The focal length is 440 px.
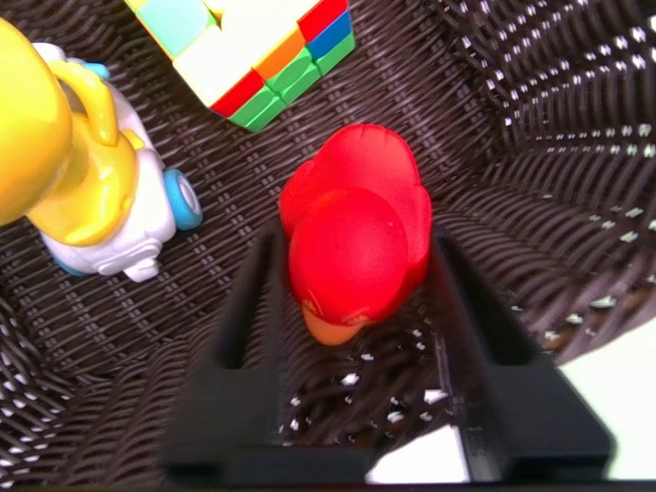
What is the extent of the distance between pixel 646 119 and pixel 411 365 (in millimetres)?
96

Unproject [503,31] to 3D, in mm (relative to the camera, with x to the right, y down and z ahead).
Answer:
(63, -77, 159)

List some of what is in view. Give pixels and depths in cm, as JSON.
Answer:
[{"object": "little red duck", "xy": [359, 233], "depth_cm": 9.7}, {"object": "colourful cube", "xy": [255, 54], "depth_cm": 13.0}]

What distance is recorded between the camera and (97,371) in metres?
0.199

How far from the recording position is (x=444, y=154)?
190 mm

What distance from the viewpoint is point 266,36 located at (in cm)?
12.9

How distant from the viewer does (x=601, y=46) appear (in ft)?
0.431

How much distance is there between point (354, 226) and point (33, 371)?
0.177 metres

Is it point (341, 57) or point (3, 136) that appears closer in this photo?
point (3, 136)

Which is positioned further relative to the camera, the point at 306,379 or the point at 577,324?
the point at 306,379

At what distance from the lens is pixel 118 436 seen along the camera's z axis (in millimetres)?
153

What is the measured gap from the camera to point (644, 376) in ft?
0.642

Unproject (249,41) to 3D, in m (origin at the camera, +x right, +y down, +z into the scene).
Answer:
(-0.023, -0.060, 0.130)

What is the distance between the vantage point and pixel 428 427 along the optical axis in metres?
0.103

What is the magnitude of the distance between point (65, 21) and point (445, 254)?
16.8 centimetres

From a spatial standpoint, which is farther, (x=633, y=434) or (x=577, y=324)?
(x=633, y=434)

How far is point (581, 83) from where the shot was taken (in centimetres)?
14.3

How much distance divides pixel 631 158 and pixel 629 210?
2.0cm
